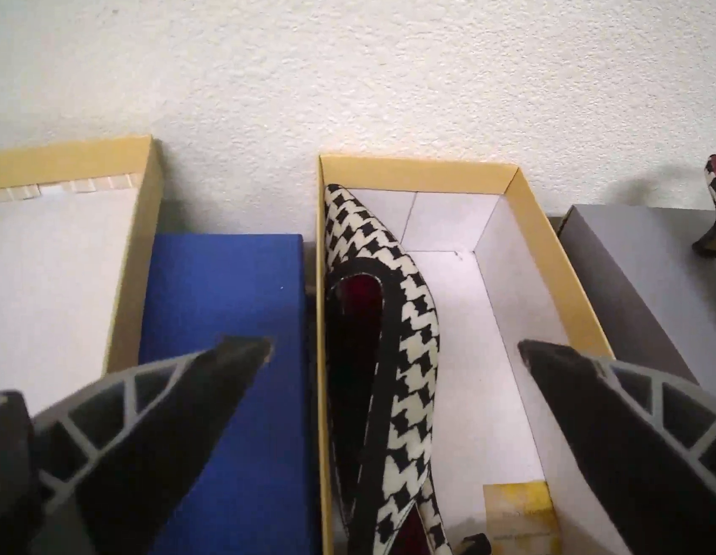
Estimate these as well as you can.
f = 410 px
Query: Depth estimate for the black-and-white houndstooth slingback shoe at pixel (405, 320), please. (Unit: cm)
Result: Roughly 20.5 cm from the viewpoint.
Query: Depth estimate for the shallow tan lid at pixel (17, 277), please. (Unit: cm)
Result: Roughly 20.1 cm from the viewpoint.
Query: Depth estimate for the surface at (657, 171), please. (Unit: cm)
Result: Roughly 30.3 cm from the viewpoint.
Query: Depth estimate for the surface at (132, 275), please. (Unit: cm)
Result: Roughly 18.7 cm from the viewpoint.
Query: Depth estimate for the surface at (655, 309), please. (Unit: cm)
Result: Roughly 19.7 cm from the viewpoint.
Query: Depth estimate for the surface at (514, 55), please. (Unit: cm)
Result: Roughly 22.5 cm from the viewpoint.
